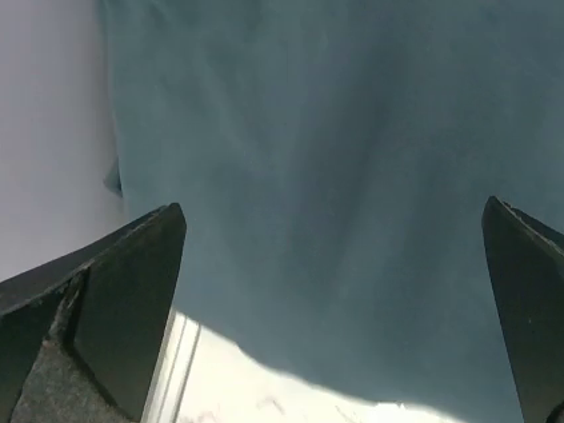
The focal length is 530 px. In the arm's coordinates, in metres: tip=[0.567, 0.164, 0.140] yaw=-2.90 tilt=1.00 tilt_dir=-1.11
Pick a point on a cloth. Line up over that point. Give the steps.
Cloth: pixel (336, 76)
Going straight down, the gripper lands at: (383, 209)
Offset right in the picture ≈ -0.019 m
Offset up in the picture ≈ 0.055 m
Picture right, in the arm's axes = (cos(yaw), sin(yaw)) = (cos(-2.90), sin(-2.90)) = (-0.971, -0.239)
Picture up, in the arm's axes = (-sin(yaw), cos(yaw)) = (0.239, -0.971)
Move = offset right × picture right + offset up × picture up = -0.019 × (-0.971, -0.239) + 0.055 × (0.239, -0.971) = (0.032, -0.049) m
Goal = tip + move = (0.567, 0.164) + (0.032, -0.049) = (0.599, 0.115) m
Distance to move = √(0.032² + (-0.049)²) = 0.059 m
Already lined up (within 0.02 m)? 0.059 ≥ 0.02, so no
